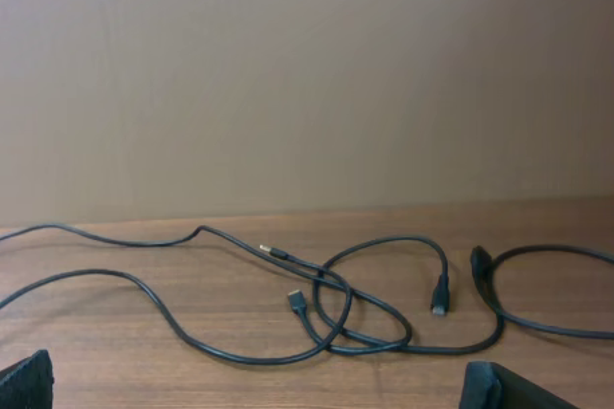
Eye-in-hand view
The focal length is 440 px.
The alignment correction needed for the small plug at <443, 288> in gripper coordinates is 17 centimeters to the right and 16 centimeters down.
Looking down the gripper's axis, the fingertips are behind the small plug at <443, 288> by 28 centimeters.
